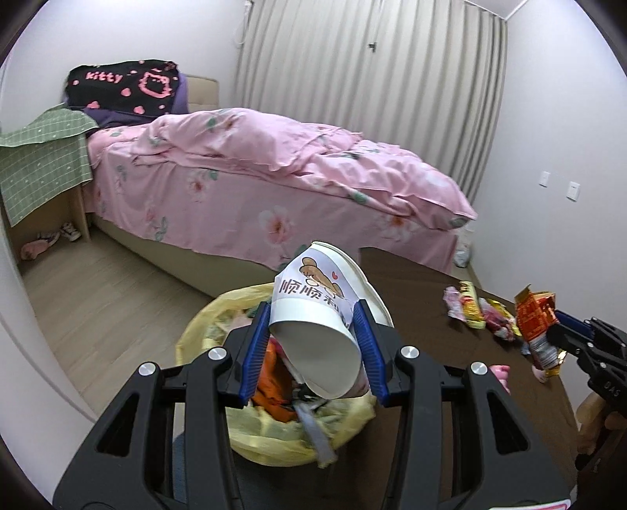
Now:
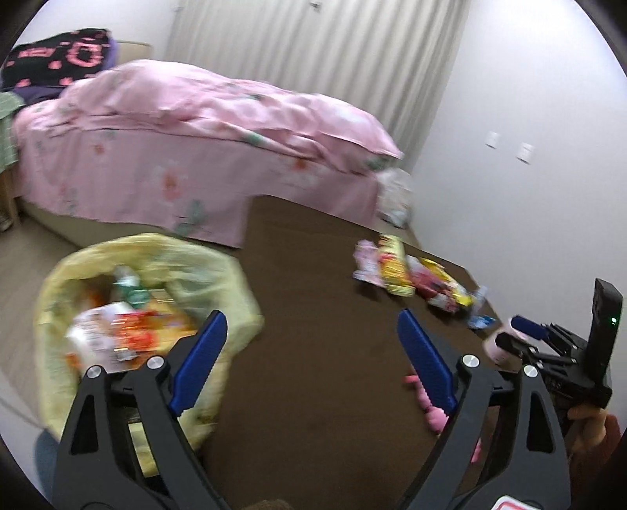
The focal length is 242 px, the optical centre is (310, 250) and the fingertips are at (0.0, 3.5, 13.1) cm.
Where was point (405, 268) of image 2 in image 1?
[478, 308]
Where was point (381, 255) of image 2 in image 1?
[463, 298]
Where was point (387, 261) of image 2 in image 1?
[467, 303]
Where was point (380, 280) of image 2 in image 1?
[463, 317]
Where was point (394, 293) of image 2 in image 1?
[471, 326]
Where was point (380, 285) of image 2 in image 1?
[463, 320]
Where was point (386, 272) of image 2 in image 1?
[467, 311]
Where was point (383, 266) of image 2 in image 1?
[464, 307]
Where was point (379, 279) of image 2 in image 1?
[462, 316]
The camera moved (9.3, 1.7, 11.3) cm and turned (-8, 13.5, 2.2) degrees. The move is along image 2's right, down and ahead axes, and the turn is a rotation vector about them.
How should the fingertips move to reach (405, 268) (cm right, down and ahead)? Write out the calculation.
Match in image 1: (478, 308)
Lens distortion: too large to triangulate
Depth by eye: about 35.3 cm
Right of the camera: about 14.7 cm
Down from the camera: about 2.8 cm
Offset = (right, down, depth) - fingertips = (14.7, 2.8, 35.3) - (0.0, 3.5, 13.1) = (14.7, -0.7, 22.2) cm
Between the fingers? no
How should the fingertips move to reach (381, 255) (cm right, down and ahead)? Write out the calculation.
Match in image 1: (463, 298)
Lens distortion: too large to triangulate
Depth by eye: about 35.4 cm
Right of the camera: about 10.8 cm
Down from the camera: about 0.8 cm
Offset = (right, down, depth) - fingertips = (10.8, 0.8, 35.4) - (0.0, 3.5, 13.1) = (10.8, -2.7, 22.3) cm
Between the fingers? no
